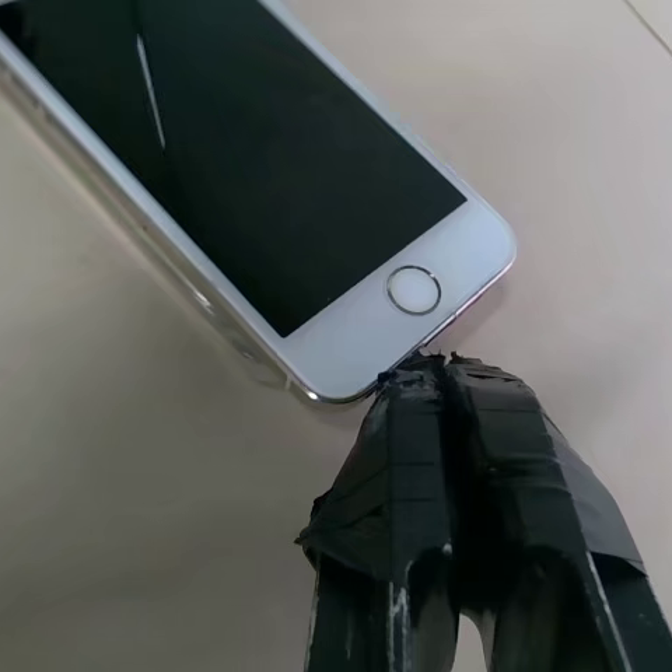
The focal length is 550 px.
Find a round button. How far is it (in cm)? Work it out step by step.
Pixel: (415, 290)
Opposite edges: (387, 291), (440, 291)
Apparent size = 440 - 387 = 53 px
Physical size: about 1.1 cm
Distance = focal length * physical size / apparent size = 550 * 1.1 / 53 = 11.4 cm
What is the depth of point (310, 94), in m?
0.12
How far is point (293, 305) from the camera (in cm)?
10.3
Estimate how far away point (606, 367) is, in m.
0.13
